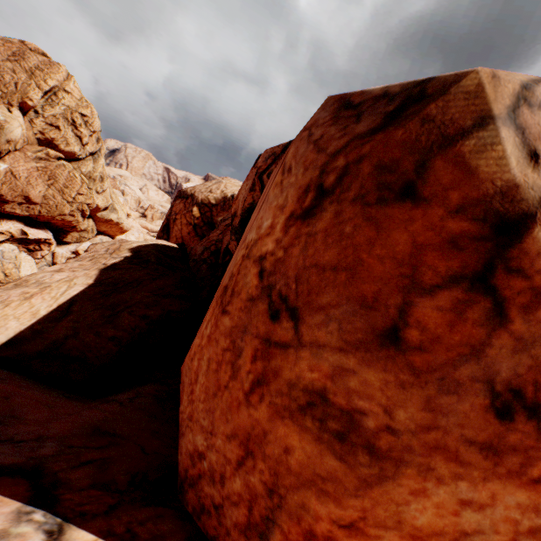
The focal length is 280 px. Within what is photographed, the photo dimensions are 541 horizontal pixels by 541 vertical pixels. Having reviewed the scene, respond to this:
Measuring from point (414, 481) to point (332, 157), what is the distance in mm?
3337

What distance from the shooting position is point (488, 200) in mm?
2194

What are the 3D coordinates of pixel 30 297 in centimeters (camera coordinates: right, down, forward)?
(-1011, 112, 1170)

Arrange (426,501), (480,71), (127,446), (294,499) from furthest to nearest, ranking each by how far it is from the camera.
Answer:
(127,446), (294,499), (426,501), (480,71)

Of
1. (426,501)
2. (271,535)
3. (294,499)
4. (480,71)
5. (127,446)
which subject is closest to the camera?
(480,71)

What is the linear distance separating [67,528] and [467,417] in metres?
4.97

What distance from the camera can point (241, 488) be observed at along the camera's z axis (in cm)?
392

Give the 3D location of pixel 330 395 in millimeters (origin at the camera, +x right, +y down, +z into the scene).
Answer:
(618, 1286, 2899)

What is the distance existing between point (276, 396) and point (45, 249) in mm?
54362

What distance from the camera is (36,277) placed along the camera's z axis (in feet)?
44.9

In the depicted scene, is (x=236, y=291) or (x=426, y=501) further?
(x=236, y=291)

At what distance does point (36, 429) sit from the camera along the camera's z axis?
589cm

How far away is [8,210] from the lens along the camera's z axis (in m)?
37.6

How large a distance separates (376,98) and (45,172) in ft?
166

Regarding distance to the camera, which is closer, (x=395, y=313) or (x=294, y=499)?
(x=395, y=313)

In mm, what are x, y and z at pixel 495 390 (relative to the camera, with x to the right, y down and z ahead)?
(1897, 1013, 2379)

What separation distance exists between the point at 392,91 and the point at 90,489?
7.24 meters

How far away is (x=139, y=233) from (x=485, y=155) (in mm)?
70000

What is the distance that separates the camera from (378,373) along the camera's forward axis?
8.74 feet

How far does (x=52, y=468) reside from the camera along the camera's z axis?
4.93 metres

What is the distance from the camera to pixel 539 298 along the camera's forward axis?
7.13 ft

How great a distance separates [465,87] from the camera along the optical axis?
7.81 feet
